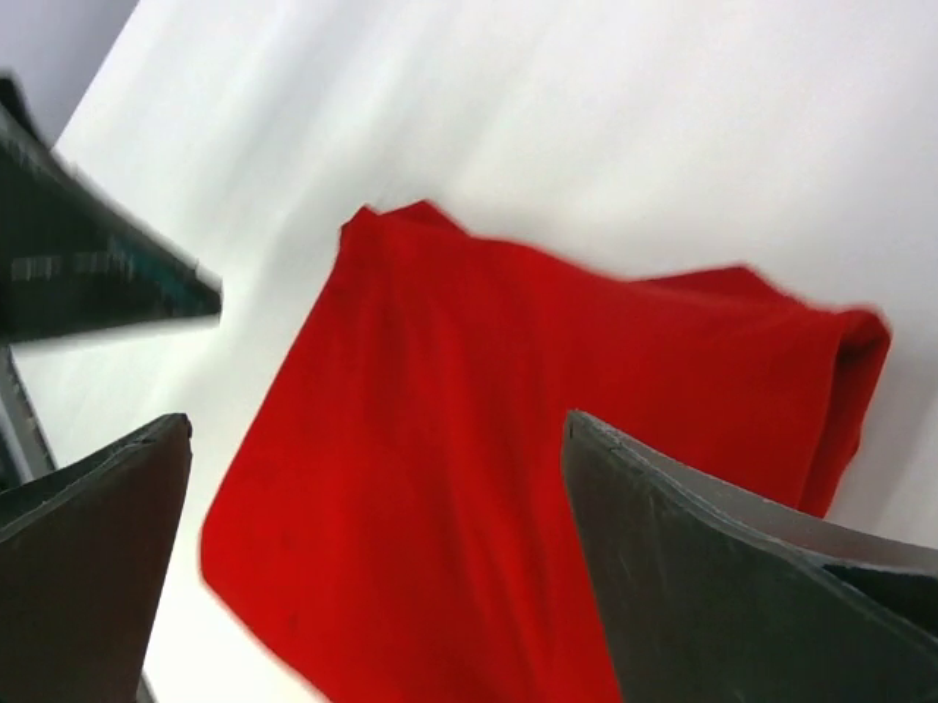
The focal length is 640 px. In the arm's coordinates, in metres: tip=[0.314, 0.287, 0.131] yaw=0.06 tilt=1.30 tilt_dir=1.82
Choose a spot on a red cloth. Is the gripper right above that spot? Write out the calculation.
Red cloth: pixel (393, 564)
Spot straight below the gripper: (544, 487)
Offset right in the picture ≈ -0.068 m
Offset up in the picture ≈ -0.026 m
Picture right, in the arm's axes = (cos(yaw), sin(yaw)) = (cos(0.06), sin(0.06)) = (0.998, 0.060)
Picture up, in the arm's axes = (-sin(yaw), cos(yaw)) = (-0.060, 0.998)
Move = offset right × picture right + offset up × picture up = -0.068 × (0.998, 0.060) + (-0.026) × (-0.060, 0.998) = (-0.066, -0.030) m
Target = tip + move = (0.314, 0.287) + (-0.066, -0.030) = (0.248, 0.257) m
Length of the move = √((-0.066)² + (-0.030)²) = 0.072 m
Lined up (within 0.02 m)? 0.072 ≥ 0.02, so no
